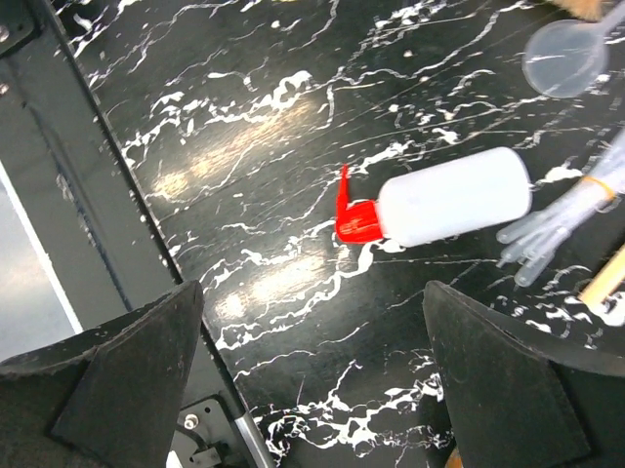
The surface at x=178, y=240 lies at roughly 38 cm from the camera.
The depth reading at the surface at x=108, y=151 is 39 cm.
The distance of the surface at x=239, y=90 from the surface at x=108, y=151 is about 15 cm.
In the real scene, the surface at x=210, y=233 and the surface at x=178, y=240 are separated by 4 cm, point to point.
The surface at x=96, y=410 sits 8 cm from the camera.
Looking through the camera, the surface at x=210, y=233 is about 38 cm away.
